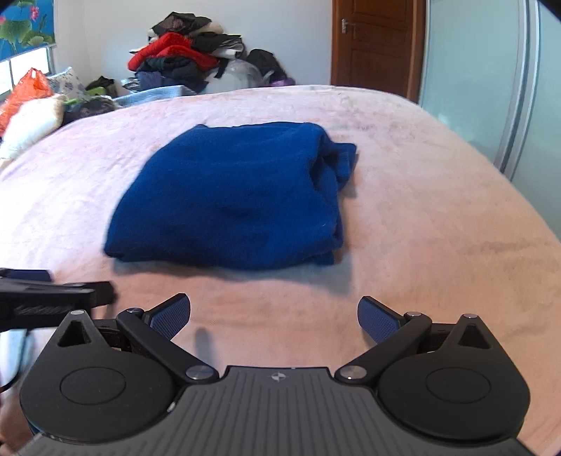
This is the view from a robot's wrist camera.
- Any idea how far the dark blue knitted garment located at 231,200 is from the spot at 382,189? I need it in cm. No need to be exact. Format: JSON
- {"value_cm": 17}
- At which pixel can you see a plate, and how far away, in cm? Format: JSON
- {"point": null, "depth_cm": null}
